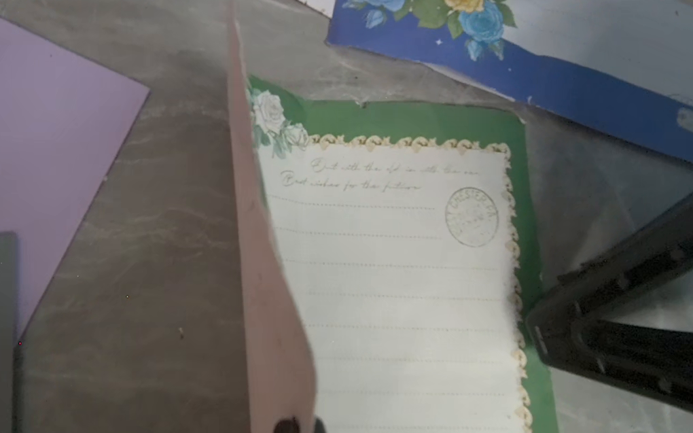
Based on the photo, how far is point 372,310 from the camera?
150 millimetres

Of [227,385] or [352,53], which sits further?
[352,53]

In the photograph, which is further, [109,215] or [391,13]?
[391,13]

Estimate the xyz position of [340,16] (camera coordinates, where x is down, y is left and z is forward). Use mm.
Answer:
(-70, 3, 167)

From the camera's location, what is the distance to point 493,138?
170mm

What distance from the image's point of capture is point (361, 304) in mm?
150

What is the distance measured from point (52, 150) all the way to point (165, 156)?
1.39 inches

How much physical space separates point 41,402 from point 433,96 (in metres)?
0.15

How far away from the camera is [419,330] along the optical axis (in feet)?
0.50

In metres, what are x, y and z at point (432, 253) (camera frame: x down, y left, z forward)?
(0.011, -0.028, 0.157)

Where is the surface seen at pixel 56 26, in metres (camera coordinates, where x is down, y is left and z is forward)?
(-0.061, 0.100, 0.145)

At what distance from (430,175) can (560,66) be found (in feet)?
0.23

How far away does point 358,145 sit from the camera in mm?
159

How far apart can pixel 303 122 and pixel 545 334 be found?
0.10 meters

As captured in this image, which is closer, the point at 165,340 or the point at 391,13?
the point at 165,340

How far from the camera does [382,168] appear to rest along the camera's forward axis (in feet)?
0.52

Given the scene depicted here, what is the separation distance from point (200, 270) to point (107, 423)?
4.7 cm

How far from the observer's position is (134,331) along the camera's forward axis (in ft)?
0.44

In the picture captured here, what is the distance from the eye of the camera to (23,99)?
13.8 cm

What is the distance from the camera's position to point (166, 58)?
151 millimetres
